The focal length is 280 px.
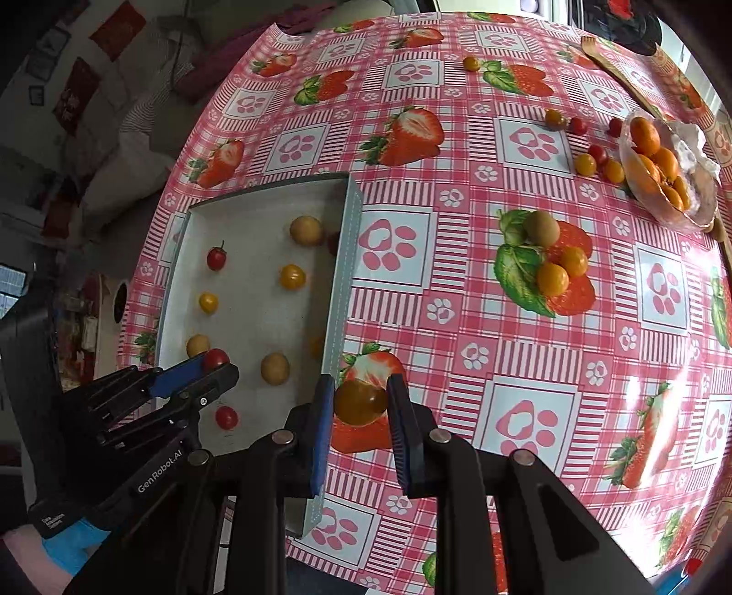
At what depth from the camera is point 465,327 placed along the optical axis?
0.613 ft

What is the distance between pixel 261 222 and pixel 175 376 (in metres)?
0.172

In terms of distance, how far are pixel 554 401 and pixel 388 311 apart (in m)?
0.141

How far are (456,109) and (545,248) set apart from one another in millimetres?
170

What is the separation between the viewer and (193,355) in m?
0.236

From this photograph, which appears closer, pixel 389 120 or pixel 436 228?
pixel 436 228

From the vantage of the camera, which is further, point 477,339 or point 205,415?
point 205,415

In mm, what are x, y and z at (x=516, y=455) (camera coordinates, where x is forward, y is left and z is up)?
(61, -43, -39)

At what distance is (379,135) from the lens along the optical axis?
0.796 feet

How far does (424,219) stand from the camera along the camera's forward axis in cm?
21.2

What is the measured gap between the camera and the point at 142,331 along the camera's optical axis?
0.275 meters

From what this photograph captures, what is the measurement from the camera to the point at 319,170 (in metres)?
0.258

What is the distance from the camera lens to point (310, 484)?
60mm

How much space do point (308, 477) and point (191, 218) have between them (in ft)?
1.050

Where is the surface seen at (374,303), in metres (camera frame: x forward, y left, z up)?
(0.213, -0.012, 0.007)

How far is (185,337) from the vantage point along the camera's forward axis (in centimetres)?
27.7

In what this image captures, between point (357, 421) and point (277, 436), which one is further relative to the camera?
point (357, 421)
